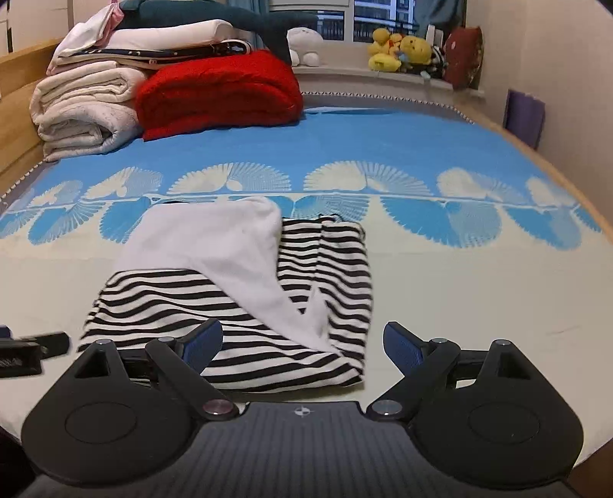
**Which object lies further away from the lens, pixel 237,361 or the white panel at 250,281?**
The white panel at 250,281.

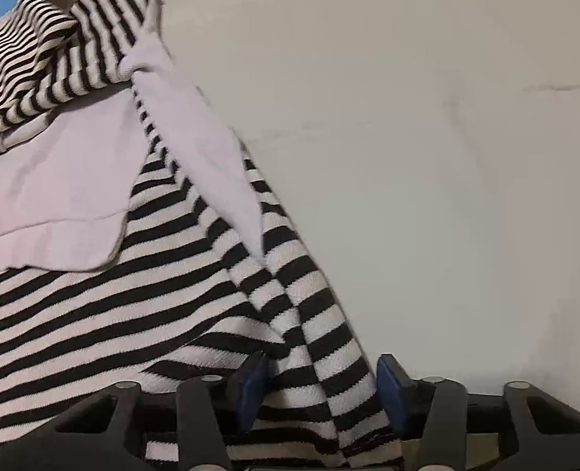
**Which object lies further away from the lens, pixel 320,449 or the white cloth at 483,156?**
The white cloth at 483,156.

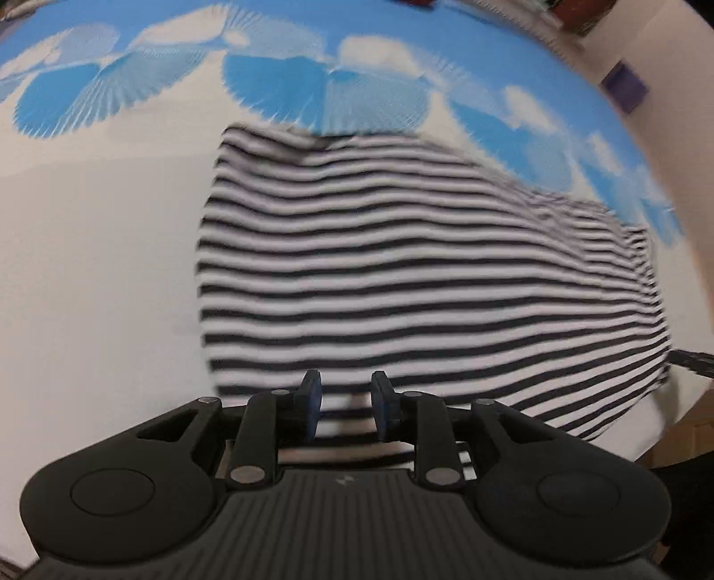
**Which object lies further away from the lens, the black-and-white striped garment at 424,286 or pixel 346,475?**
The black-and-white striped garment at 424,286.

